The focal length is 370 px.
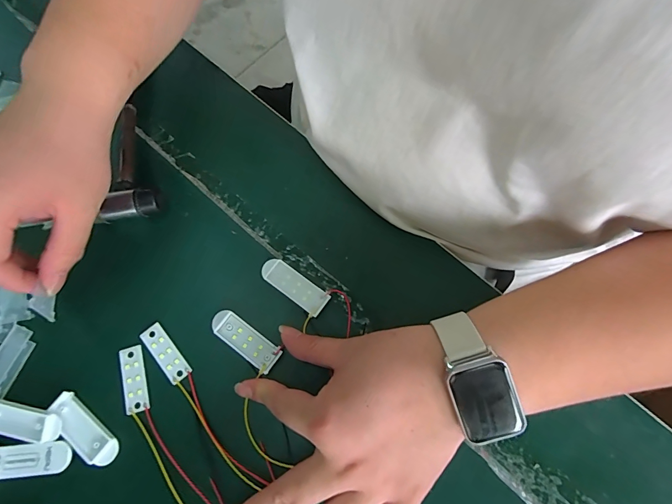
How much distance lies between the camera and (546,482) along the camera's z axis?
0.245m

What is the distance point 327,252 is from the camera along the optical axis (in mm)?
297

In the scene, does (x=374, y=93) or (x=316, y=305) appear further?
(x=316, y=305)

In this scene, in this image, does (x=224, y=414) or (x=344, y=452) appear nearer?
(x=344, y=452)

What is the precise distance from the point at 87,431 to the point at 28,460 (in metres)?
0.039

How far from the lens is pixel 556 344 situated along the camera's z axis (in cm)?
18.7

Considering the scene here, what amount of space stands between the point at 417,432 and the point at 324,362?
0.074 meters

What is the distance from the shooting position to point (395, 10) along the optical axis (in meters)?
0.202

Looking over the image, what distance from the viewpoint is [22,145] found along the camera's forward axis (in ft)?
0.697

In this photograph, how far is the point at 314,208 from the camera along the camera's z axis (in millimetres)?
305

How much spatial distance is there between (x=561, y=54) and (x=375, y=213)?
0.168 metres

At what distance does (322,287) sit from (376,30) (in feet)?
0.580

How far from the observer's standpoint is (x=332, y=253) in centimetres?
29.6

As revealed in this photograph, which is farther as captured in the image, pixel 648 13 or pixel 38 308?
pixel 38 308

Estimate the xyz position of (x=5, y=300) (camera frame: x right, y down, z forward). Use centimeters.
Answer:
(-25.5, 3.7, 28.2)

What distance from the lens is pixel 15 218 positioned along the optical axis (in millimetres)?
212

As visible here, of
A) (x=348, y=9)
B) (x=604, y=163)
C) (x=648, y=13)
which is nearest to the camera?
(x=648, y=13)

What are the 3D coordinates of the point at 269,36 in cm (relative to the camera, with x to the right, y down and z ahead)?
(-24.1, -78.0, 133.7)

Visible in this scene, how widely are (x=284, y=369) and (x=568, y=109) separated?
22.7 centimetres

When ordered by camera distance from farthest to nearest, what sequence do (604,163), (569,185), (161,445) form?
1. (161,445)
2. (569,185)
3. (604,163)

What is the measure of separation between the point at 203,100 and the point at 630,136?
1.087 ft

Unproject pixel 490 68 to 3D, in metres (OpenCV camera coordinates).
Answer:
(0.073, -0.087, 0.177)

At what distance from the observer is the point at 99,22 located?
246 millimetres
